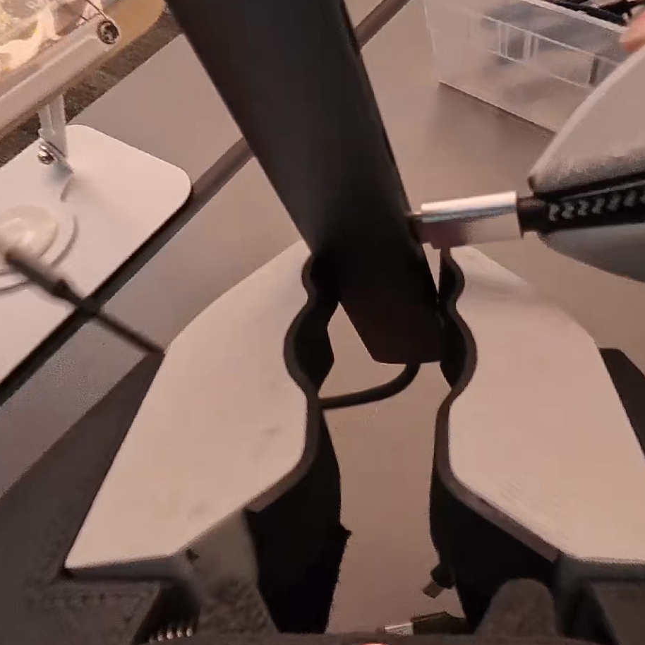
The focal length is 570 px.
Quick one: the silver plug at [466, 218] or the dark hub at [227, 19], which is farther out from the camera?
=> The silver plug sits farther back.
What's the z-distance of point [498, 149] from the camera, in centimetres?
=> 40.1 centimeters from the camera.
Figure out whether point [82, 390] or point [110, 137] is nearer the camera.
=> It's point [82, 390].
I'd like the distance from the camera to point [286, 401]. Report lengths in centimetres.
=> Looks like 8.6 centimeters.
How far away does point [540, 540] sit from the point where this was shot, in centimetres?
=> Roughly 6.4 centimeters.
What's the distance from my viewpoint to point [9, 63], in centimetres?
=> Looks like 30.0 centimeters.
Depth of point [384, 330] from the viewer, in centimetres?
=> That's 12.8 centimeters.
